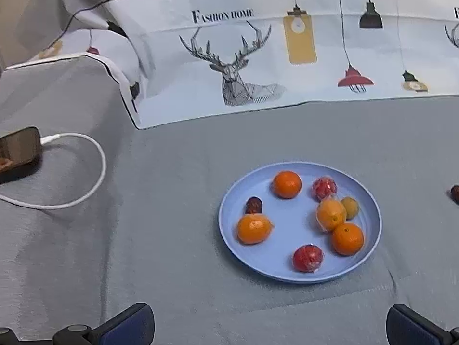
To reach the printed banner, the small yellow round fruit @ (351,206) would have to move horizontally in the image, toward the left.
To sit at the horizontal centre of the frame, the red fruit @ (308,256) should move left.
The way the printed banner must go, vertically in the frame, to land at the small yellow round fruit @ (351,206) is down.
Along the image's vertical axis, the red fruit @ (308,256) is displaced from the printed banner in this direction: down.
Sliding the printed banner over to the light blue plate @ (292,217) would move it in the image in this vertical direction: down.
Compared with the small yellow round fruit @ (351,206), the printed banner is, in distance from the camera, farther.
